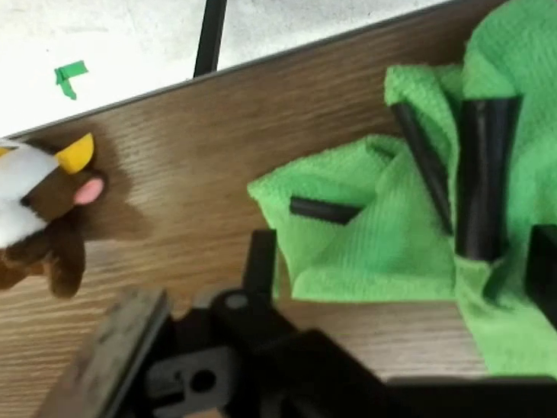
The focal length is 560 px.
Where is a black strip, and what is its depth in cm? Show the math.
Position in the image: (332, 213)
Opposite edges: (289, 205), (354, 216)
Size in the image = √((354 - 289)² + (216 - 205)²) = 66 px
Physical size ≈ 2.4 cm
Depth = focal length · physical size / size in the image = 560 · 2.4 / 66 = 20.4 cm
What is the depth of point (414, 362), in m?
0.24
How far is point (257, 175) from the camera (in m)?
0.22
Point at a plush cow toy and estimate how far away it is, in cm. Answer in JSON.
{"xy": [34, 182], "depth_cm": 22.3}
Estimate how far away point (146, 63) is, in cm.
96.7
